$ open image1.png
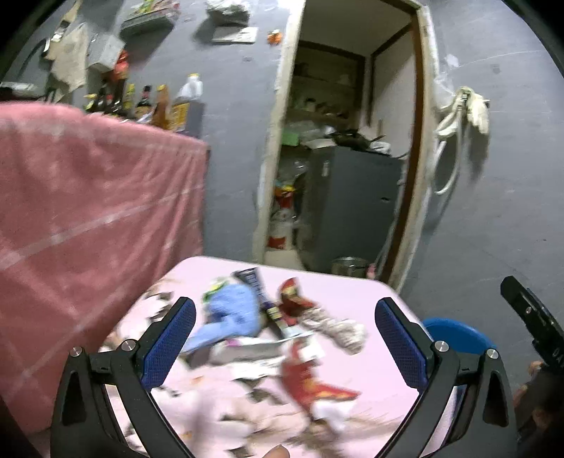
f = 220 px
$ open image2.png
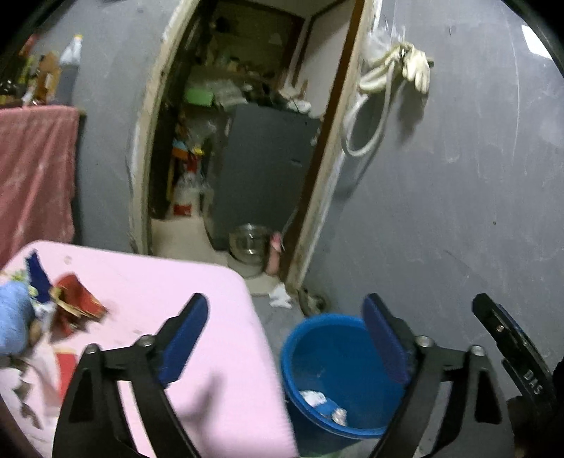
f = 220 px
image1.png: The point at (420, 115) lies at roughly 79.4 cm from the camera.
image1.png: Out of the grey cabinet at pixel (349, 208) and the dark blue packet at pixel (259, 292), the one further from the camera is the grey cabinet.
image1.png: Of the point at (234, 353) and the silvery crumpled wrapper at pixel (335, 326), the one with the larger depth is the silvery crumpled wrapper at pixel (335, 326).
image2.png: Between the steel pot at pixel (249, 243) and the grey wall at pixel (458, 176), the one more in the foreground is the grey wall.
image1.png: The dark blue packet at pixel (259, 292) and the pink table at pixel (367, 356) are 16.6 cm apart.
